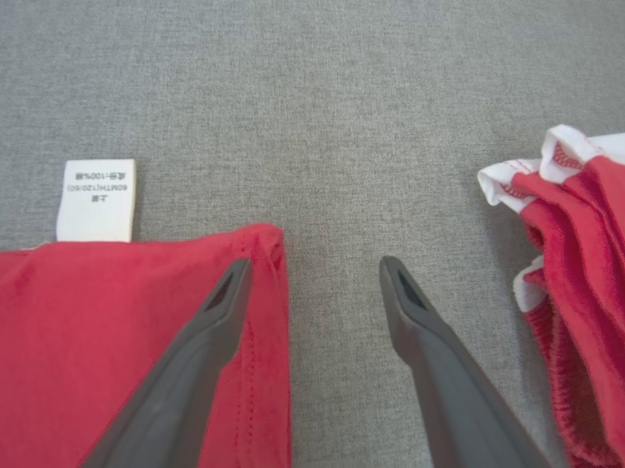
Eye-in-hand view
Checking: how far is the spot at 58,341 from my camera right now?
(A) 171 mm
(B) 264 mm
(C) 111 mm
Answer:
(C) 111 mm
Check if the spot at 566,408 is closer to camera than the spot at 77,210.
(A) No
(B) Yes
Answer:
(B) Yes
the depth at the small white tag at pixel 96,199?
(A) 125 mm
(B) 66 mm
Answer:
(A) 125 mm
